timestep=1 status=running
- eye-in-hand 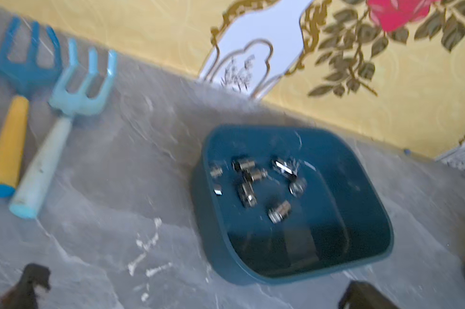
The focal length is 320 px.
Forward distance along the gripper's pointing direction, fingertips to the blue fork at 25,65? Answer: 30.7cm
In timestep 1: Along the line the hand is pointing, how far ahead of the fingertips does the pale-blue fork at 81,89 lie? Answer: 30.6cm
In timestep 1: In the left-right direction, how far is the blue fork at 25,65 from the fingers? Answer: left by 19.4cm
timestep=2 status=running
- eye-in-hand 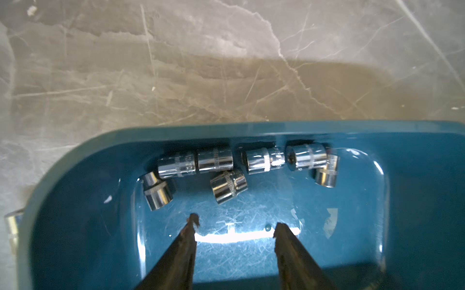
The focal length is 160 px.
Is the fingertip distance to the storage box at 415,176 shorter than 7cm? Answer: no
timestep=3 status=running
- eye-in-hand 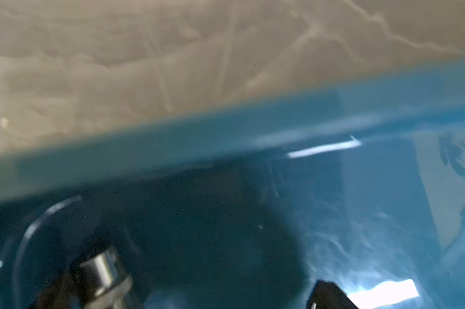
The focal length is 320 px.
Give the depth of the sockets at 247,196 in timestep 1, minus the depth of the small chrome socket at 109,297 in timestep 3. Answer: 30.6cm
